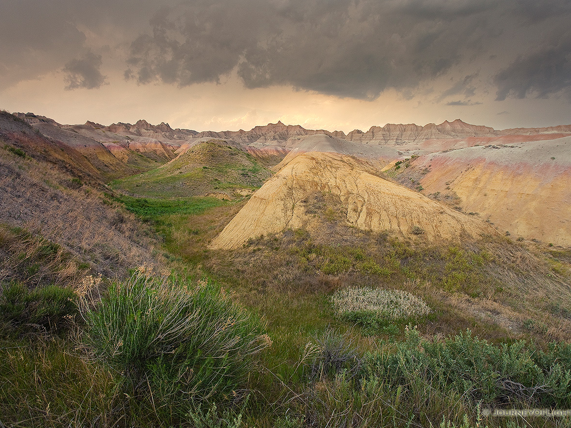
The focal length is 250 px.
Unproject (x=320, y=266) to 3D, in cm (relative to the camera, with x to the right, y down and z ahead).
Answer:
(131, 198, 954)

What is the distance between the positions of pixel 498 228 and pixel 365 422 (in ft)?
85.6

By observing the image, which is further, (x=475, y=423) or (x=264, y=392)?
(x=264, y=392)

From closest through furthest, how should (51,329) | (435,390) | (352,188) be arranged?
1. (435,390)
2. (51,329)
3. (352,188)

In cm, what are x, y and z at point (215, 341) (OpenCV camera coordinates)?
(-72, 133, 266)

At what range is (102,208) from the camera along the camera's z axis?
1371cm

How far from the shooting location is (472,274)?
29.7ft

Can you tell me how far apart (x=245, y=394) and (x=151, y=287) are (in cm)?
160

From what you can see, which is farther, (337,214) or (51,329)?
(337,214)

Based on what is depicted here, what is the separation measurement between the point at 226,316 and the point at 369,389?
5.76ft

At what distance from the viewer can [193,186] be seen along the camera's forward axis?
3554 centimetres

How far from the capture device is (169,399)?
2.25m

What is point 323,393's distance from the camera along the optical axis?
263 cm

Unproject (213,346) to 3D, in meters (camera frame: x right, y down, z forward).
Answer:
(-0.73, 1.36, 2.63)

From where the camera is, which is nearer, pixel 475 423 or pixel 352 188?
pixel 475 423

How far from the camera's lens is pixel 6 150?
13.6 metres

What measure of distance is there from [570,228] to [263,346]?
27276 mm

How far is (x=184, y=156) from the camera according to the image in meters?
50.9

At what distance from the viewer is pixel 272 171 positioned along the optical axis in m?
56.7

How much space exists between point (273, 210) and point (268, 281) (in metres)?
4.97

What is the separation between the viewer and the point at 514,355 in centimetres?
296

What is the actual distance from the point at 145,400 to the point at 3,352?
5.42 feet

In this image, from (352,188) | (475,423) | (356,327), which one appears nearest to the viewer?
(475,423)
